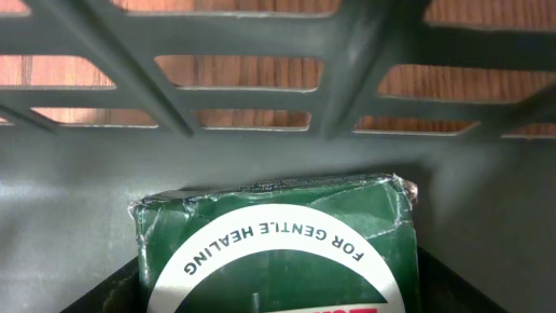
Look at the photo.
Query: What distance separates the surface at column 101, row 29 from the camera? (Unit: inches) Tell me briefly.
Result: 1.6 inches from the camera.
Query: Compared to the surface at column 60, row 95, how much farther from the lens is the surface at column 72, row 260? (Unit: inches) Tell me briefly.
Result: Estimated 1.3 inches.
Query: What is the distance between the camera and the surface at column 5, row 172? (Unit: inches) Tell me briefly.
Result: I'd estimate 3.9 inches.
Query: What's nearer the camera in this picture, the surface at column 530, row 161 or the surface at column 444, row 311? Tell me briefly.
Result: Closer: the surface at column 444, row 311
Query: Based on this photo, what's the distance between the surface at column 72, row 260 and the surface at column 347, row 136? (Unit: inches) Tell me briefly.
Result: It comes to 3.3 inches.
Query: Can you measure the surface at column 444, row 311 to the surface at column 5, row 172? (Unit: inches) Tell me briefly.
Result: Somewhere around 4.6 inches.
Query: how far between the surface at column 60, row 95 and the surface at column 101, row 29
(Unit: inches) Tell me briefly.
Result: The distance is about 1.2 inches.
